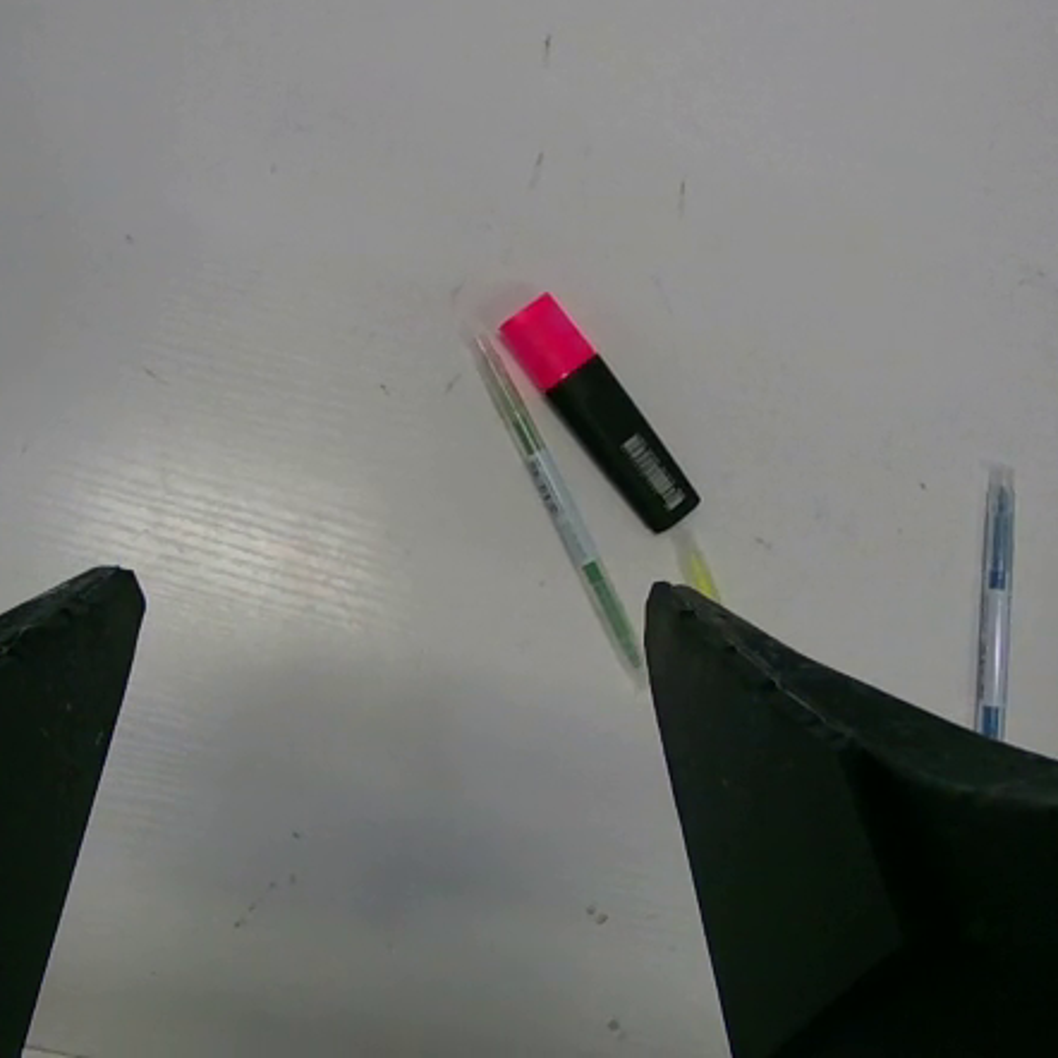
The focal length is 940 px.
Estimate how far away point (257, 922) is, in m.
0.34
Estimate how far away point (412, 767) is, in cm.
35.3
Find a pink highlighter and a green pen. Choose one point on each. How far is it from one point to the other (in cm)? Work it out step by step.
Pink highlighter: pixel (544, 341), depth ≈ 36.9 cm
Green pen: pixel (506, 398), depth ≈ 37.6 cm
Difference across the image ≈ 2.6 cm
Depth difference = 37.6 - 36.9 = 0.7 cm
Straight-line distance = √(difference across the image² + depth difference²) = √(2.6² + 0.7²) = 2.7 cm
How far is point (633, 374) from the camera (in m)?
0.39
